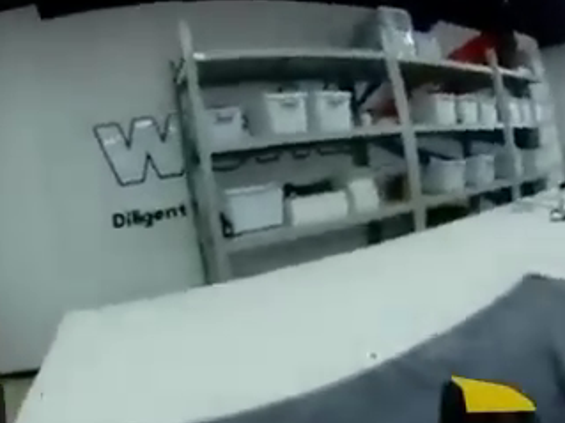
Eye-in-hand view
Say whether the point at (131, 167) sits closer to the lens than the white table at (229, 330) does. Answer yes or no. Answer: No
Which of these is closer to the viewer: the point at (75, 202) or the point at (286, 377)? Answer: point at (286, 377)
please estimate depth for the point at (158, 128)
(in m) Answer: 2.50
